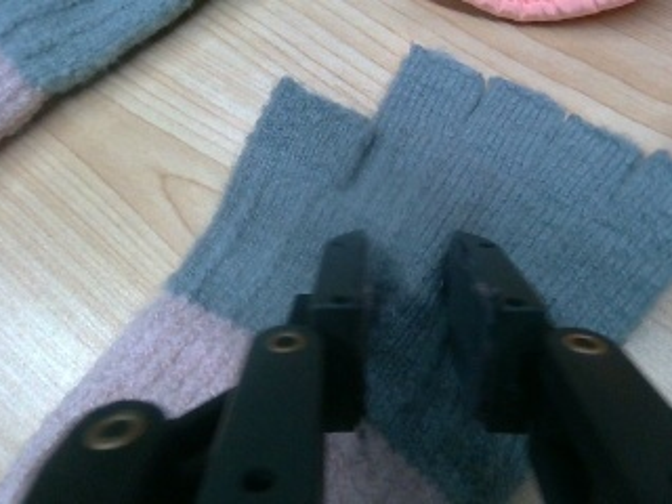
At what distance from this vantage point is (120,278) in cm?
12.4

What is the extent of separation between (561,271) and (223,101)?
11.0cm

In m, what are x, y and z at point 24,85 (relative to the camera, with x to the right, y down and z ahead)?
(-0.089, -0.048, 0.136)

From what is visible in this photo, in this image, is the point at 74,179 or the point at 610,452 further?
the point at 74,179

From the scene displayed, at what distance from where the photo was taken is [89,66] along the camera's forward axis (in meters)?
0.142

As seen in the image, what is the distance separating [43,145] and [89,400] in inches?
3.26

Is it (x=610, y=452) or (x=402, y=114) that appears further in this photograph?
(x=402, y=114)

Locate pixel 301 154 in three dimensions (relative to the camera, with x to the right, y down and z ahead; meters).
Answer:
(-0.008, -0.022, 0.105)

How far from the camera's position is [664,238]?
91 mm

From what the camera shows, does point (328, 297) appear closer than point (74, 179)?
Yes

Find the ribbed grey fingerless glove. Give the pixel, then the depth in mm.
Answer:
[549,190], 98 mm

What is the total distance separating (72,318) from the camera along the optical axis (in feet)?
0.397

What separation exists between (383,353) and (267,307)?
25 mm

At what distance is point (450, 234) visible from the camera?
97mm

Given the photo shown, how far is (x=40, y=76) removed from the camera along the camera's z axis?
0.450 ft

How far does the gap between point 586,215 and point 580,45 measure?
0.270 feet

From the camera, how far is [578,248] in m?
0.093

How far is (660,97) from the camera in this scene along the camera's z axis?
134 mm
